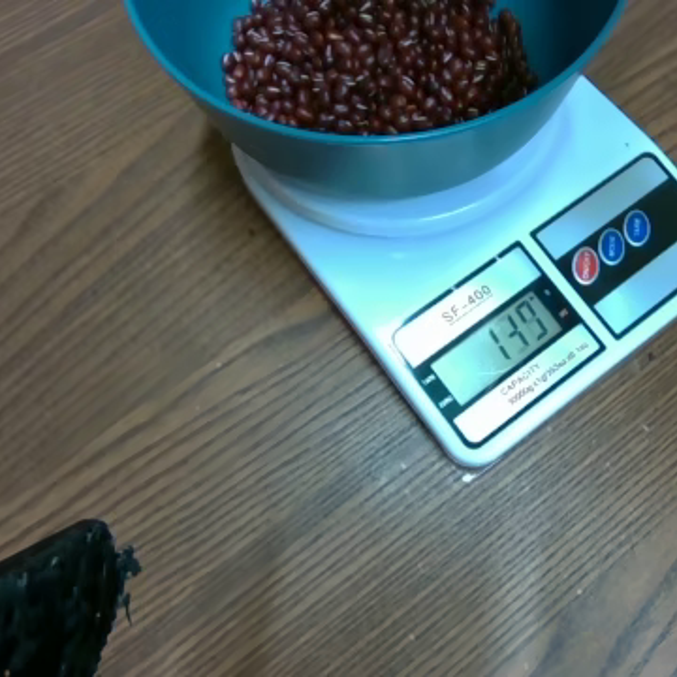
Please tell me the depth of the display at column 506, row 339 as seen from the camera. Round it. About 9in from the camera.
i need the depth for the blue bowl
Round it. The depth is 7in.
Let me check the distance from the blue bowl at column 407, row 166 to the display at column 506, row 339. Round it. Just about 3in.
Length of the display at column 506, row 339? Round it. 2in end to end.
width check, the display at column 506, row 339 vs 0.4in: is it wider
Answer yes or no. yes
please estimate depth for the scale
Round it. 10in from the camera.
